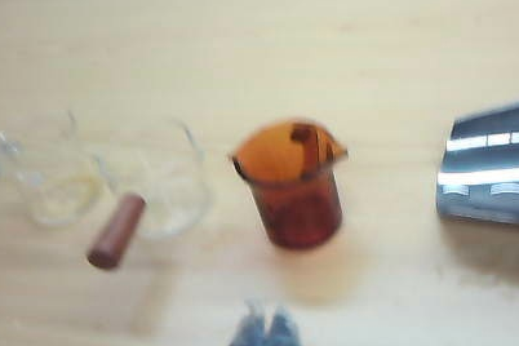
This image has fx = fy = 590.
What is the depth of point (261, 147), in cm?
35.3
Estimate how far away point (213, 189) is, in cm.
41.6
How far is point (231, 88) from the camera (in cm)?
52.0
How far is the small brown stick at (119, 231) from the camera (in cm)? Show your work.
Physical size ≈ 4.7 cm
Edges: (97, 267), (141, 197)
Size in pixels = √((141 - 97)² + (267 - 197)²) = 83 px
Distance = focal length × physical size / size in pixels = 590 × 4.7 / 83 = 33.4 cm
